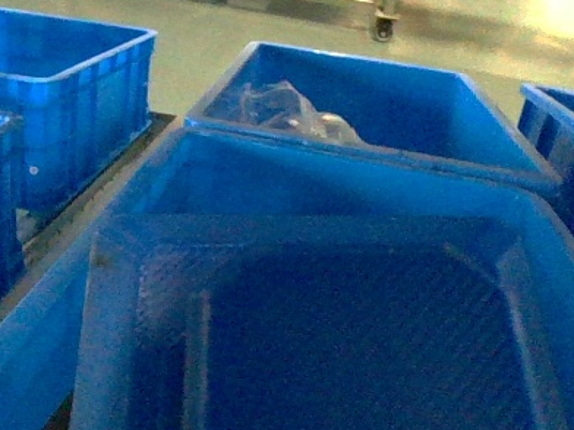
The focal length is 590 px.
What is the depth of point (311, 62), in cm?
94.2
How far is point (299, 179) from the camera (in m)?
0.540
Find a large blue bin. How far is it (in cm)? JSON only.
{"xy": [429, 103], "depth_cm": 92.8}
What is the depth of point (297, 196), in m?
0.547
